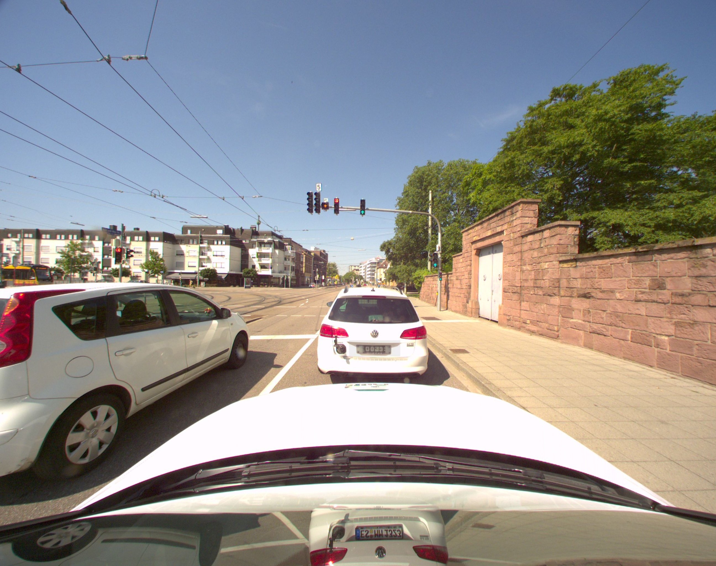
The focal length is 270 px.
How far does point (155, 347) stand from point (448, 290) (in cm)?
1407

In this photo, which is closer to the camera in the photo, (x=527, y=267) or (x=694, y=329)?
(x=694, y=329)

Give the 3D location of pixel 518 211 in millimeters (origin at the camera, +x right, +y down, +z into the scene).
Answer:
(4660, -2075, 8057)

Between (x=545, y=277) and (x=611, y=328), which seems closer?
(x=611, y=328)

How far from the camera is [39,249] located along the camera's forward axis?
61926 mm

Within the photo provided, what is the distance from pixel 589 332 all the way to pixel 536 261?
2.29 metres

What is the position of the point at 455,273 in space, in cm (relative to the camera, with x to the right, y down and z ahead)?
(475, -41, 1381)

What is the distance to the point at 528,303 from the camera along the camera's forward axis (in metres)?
7.52

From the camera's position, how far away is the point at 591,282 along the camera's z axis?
5.50 meters

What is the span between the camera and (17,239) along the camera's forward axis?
61270 millimetres

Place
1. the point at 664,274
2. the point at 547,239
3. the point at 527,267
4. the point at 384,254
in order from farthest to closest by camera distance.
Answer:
1. the point at 384,254
2. the point at 527,267
3. the point at 547,239
4. the point at 664,274

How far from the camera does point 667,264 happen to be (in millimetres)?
4128

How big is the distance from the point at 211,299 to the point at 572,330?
24.1ft

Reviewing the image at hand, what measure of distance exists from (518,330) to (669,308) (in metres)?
3.89

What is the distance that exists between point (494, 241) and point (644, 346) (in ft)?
19.2

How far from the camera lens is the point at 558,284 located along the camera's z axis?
6414 mm

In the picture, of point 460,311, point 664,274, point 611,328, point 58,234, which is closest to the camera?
point 664,274

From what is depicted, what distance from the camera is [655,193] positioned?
1301 cm

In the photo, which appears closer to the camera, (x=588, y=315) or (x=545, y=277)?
(x=588, y=315)

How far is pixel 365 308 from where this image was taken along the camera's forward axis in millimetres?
4013

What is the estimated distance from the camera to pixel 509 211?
28.0ft

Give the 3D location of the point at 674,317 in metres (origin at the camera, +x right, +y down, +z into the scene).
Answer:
(4.69, 0.54, 4.04)

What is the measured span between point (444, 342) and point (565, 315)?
2830 mm
